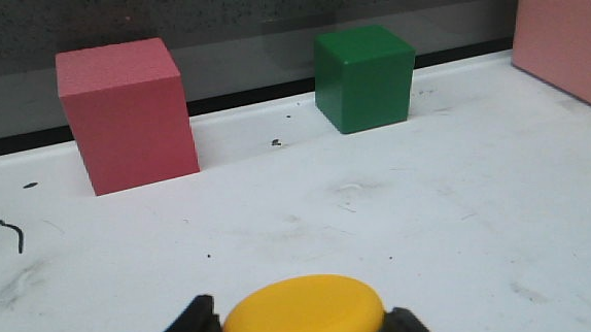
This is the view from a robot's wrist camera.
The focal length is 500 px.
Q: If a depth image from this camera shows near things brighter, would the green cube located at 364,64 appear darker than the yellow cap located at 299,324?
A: Yes
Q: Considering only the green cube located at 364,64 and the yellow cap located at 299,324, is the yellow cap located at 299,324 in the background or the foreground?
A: The foreground
